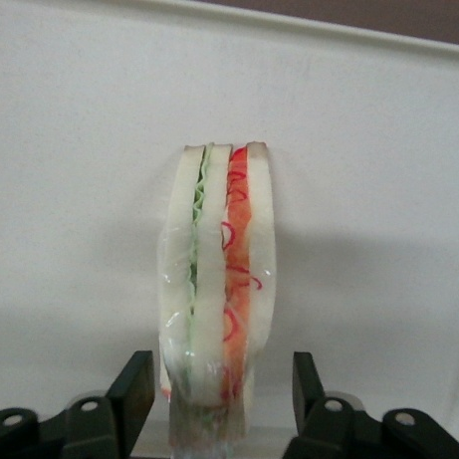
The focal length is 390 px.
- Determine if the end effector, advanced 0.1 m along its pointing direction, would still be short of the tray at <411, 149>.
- No.
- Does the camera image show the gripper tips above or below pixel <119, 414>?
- In the camera image, the gripper tips are above pixel <119, 414>.
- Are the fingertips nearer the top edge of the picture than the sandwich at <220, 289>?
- No.
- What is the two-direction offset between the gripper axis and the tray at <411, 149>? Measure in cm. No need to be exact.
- Aligning the claw with the tray at <411, 149> in the gripper's frame takes 10 cm to the right and 10 cm up.
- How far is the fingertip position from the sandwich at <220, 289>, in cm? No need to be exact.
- The separation between the fingertips and the sandwich at <220, 289> measures 4 cm.
